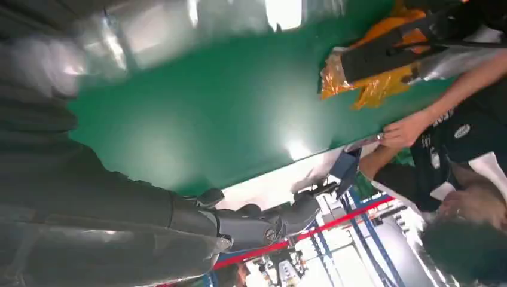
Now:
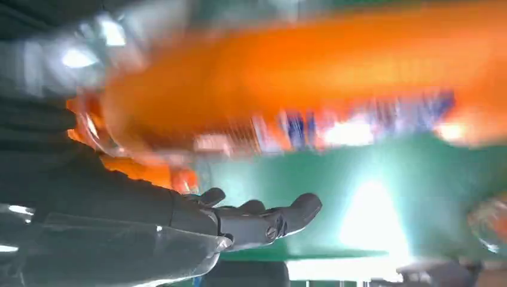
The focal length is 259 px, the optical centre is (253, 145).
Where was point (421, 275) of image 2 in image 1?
[329, 178]
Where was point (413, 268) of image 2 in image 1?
[320, 173]
